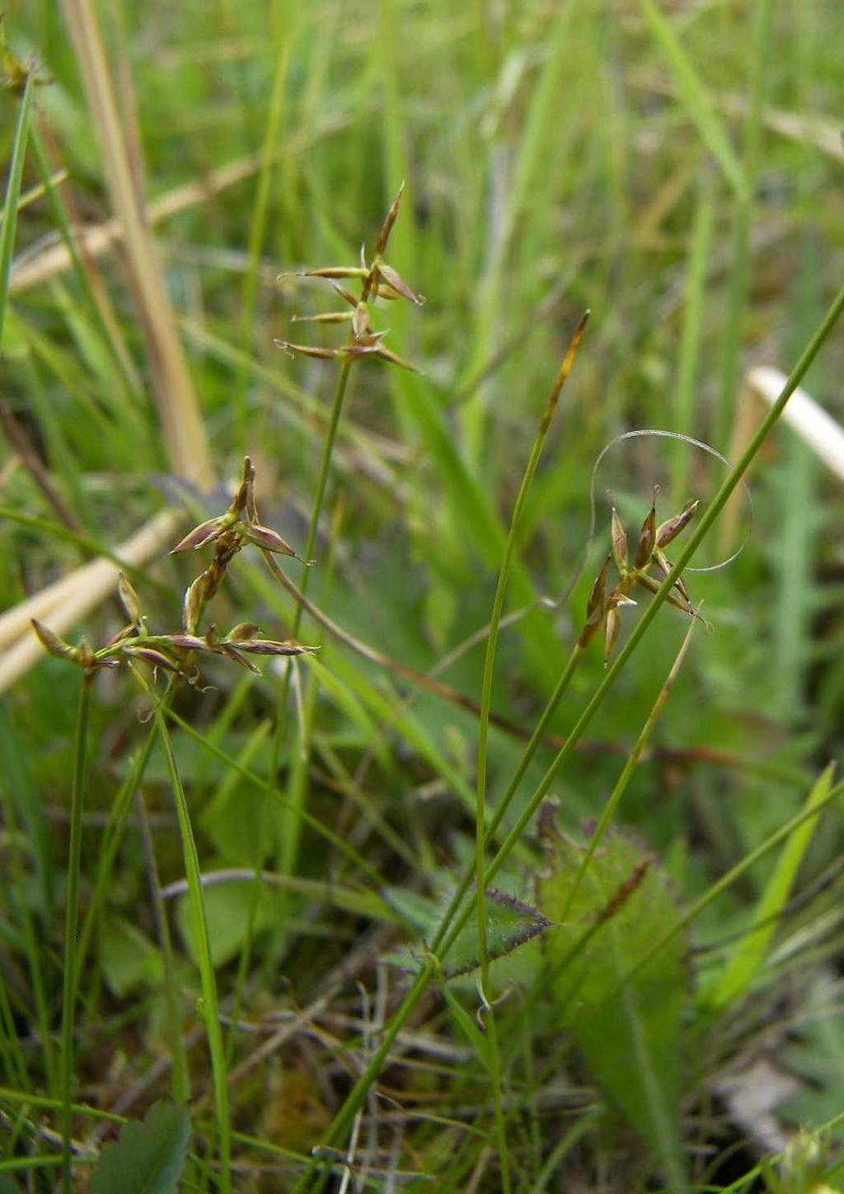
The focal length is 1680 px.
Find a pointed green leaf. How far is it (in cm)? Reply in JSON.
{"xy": [465, 948], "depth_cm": 12.7}
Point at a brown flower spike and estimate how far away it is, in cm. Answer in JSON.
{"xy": [192, 604], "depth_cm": 10.8}
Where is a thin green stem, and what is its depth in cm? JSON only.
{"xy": [309, 545], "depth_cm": 12.2}
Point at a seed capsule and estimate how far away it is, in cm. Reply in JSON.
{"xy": [595, 605], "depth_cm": 11.0}
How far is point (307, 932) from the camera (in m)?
0.163
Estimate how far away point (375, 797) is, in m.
0.177
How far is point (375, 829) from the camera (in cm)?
17.8
